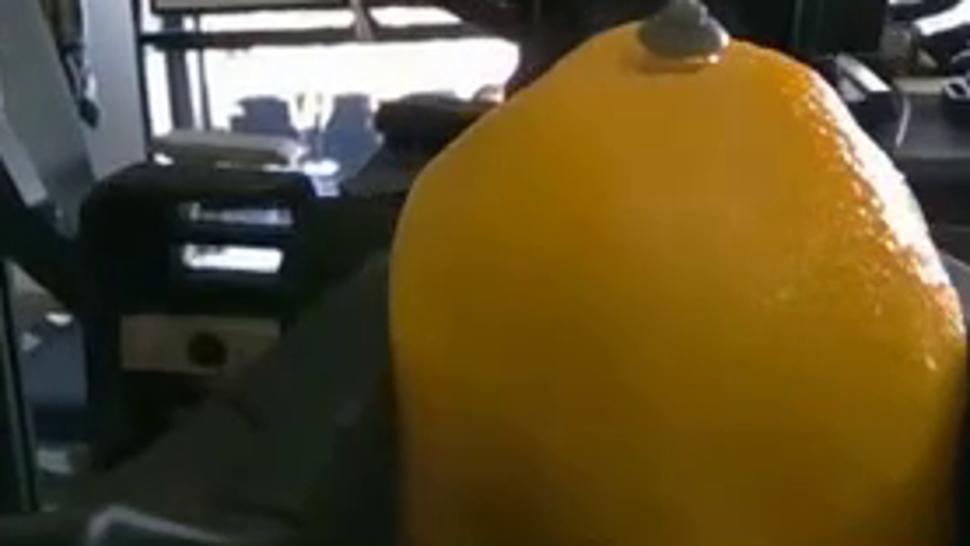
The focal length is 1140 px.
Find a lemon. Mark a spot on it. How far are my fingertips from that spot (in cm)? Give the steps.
Where the fingertips would meet: at (690, 301), depth ≈ 10.9 cm
Lemon: at (684, 348), depth ≈ 8.2 cm
Forward = object depth − fingertip depth = 8.2 − 10.9 = -2.7 cm
Right of the fingertips ≈ -0.3 cm
Down from the fingertips ≈ -0.1 cm
Straight-line distance = √(forward² + right² + down²) = √((-2.7)² + (-0.3)² + (-0.1)²) = 2.7 cm
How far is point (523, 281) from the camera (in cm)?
8.5
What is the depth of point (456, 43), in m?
2.955
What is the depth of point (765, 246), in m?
0.085
